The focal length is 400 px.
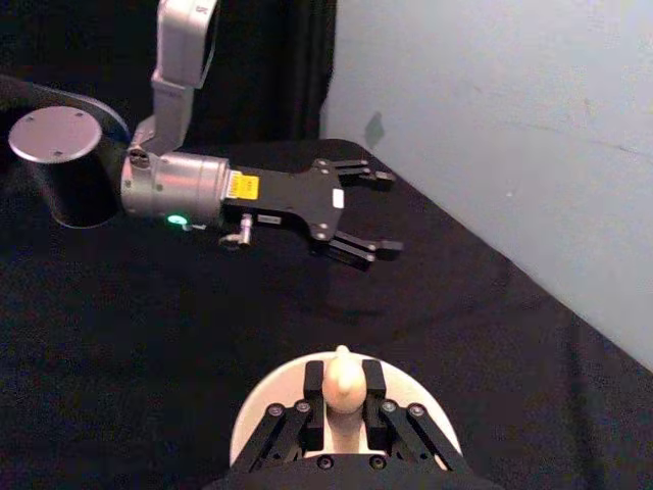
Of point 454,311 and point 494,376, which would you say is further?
point 454,311

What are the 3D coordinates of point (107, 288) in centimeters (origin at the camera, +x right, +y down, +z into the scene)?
(-21.8, 4.3, 40.2)

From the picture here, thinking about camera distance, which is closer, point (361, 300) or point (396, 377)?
point (396, 377)

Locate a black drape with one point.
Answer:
(275, 61)

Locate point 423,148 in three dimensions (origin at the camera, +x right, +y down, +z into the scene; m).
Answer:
(0.160, -0.156, 0.646)

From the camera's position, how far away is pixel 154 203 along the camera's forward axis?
0.985 feet

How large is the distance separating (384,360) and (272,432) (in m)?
0.26

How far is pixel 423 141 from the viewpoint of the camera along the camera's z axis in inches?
25.29

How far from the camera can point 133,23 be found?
2.332 feet

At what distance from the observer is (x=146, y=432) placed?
287 mm

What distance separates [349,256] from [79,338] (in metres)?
0.25

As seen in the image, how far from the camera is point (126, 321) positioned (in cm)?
37.0

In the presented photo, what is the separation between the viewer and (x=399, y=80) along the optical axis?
672 millimetres

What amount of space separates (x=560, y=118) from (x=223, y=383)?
43.6 centimetres

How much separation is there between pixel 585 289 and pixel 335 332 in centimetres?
28.5

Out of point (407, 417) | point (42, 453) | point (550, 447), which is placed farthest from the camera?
point (550, 447)

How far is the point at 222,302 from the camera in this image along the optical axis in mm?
406

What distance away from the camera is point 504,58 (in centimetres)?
48.4
